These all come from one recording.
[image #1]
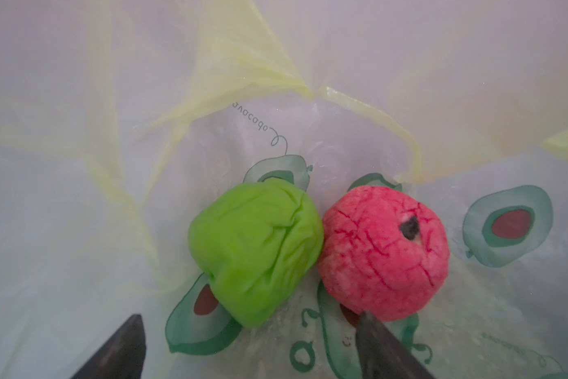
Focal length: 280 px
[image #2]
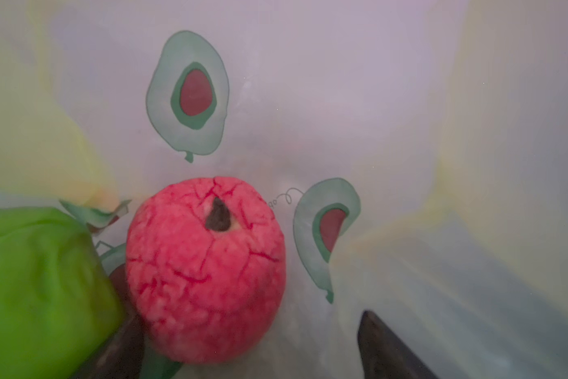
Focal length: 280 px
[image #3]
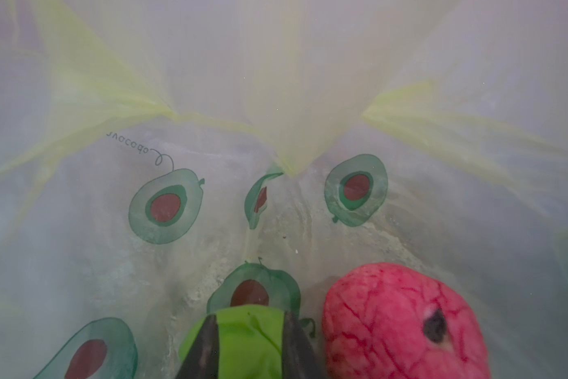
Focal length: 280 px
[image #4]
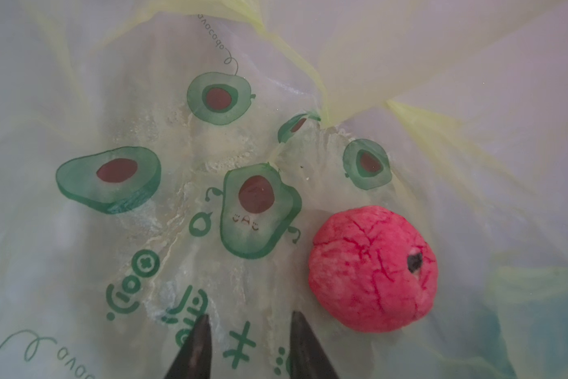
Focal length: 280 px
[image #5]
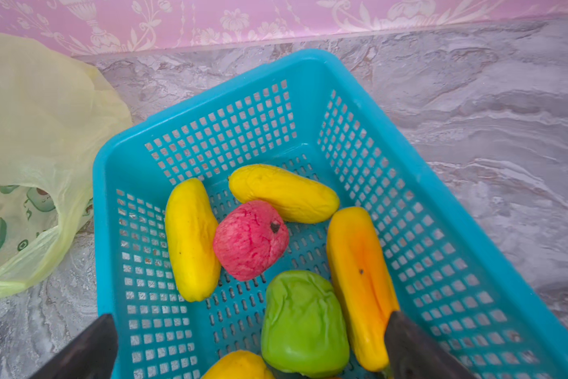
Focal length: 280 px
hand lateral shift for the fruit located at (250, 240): right: 0.5 centimetres
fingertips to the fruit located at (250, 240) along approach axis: 13.1 centimetres
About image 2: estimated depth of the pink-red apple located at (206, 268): 9.2 centimetres
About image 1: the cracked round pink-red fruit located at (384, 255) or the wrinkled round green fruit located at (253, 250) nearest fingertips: the wrinkled round green fruit
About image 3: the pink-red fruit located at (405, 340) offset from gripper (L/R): right: 6.9 centimetres
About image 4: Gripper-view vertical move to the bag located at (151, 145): up
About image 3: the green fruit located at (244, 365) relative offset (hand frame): left: 0.0 centimetres, then down: 0.3 centimetres, then back: 1.0 centimetres
